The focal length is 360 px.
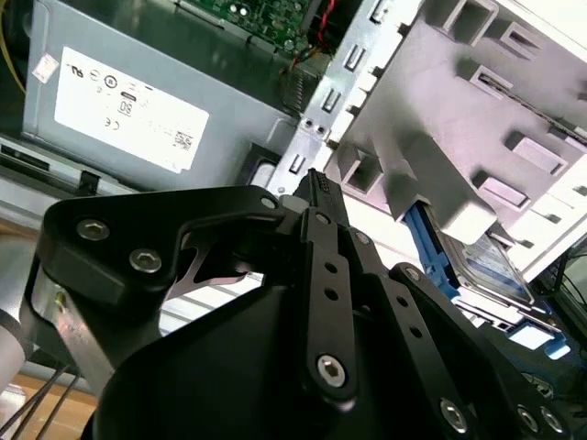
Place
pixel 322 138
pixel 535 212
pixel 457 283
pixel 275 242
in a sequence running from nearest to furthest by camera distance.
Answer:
1. pixel 275 242
2. pixel 322 138
3. pixel 457 283
4. pixel 535 212

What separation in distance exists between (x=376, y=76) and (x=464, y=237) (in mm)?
170

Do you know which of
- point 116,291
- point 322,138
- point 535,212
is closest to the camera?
point 116,291

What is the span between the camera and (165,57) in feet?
0.594

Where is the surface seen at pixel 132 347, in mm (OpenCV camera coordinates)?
(-31, 25, 69)

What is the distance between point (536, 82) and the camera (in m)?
0.318

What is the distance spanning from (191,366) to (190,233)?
38 millimetres

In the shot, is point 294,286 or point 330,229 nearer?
point 294,286

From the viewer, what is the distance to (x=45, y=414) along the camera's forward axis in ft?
2.821

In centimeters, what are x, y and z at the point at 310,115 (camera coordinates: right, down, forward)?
(0.9, -5.1, 18.1)

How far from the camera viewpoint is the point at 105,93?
191mm

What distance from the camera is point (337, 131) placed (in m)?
0.357

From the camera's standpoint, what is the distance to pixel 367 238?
0.128 m

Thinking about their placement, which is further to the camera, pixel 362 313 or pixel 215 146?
pixel 215 146

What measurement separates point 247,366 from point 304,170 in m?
0.141

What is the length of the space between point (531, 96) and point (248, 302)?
357 millimetres

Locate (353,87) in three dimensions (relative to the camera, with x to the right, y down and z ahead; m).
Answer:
(0.029, -0.062, 0.171)

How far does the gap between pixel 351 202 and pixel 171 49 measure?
0.843 feet

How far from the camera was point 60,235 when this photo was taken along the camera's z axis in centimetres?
7.0

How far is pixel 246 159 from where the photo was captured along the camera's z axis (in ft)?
0.652

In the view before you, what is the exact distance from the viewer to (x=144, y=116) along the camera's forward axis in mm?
197

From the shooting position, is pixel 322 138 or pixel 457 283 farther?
pixel 457 283

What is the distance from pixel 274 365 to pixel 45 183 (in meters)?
0.204
